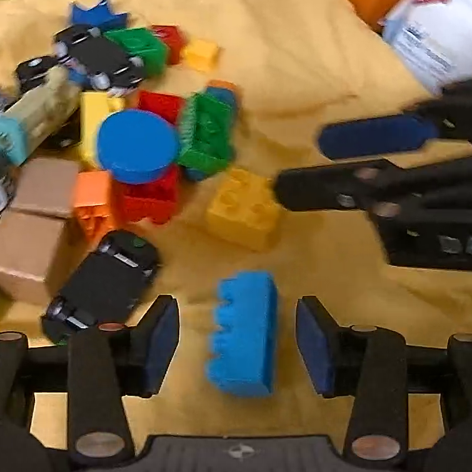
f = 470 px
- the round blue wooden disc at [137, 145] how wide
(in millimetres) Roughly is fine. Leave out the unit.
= 39
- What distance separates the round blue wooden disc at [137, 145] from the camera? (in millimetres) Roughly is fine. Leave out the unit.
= 214
